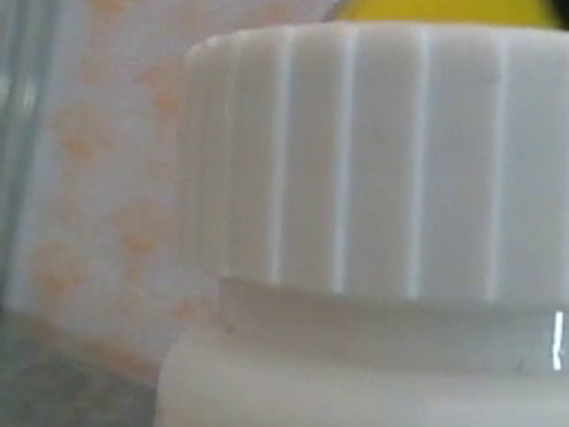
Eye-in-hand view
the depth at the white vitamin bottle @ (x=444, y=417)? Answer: 1.8 inches
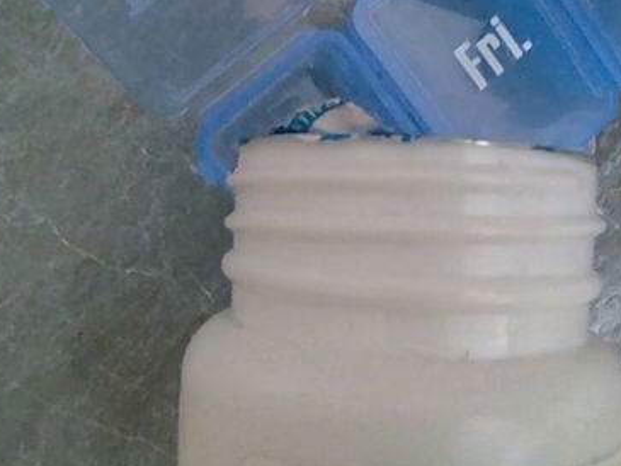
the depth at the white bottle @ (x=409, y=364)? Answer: 2.1 inches
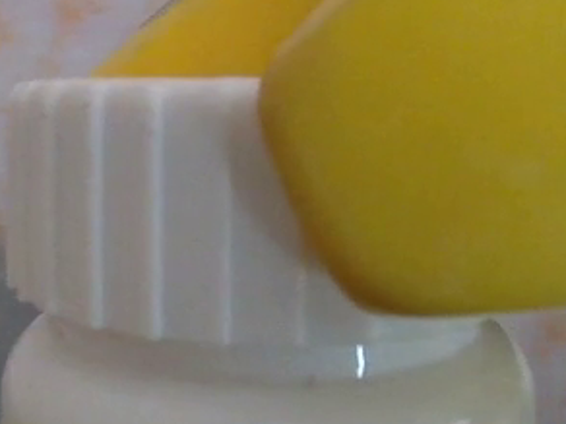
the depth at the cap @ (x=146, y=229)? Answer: 2.1 inches
